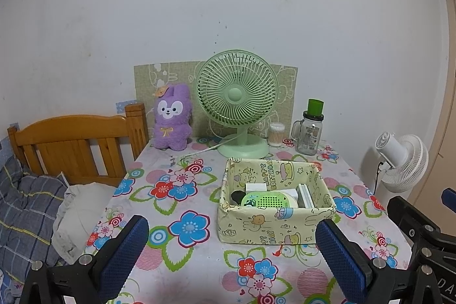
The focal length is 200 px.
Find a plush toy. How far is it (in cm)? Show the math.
Position in the image: (171, 118)
Edges: (154, 116), (191, 117)
Span in pixels = √((191 - 154)² + (117 - 116)²) = 37 px
Physical span ≈ 12.4 cm
Distance = focal length × physical span / span in pixels = 200 × 12.4 / 37 = 67.0 cm
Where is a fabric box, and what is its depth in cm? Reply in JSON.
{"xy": [276, 219], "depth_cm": 30.0}
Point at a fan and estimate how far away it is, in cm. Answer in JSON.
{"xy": [238, 100], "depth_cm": 48.5}
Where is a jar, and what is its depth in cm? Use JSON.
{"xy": [309, 132], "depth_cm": 62.3}
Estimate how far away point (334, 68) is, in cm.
65.0
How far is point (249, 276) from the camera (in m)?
0.291
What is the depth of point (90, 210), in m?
0.456
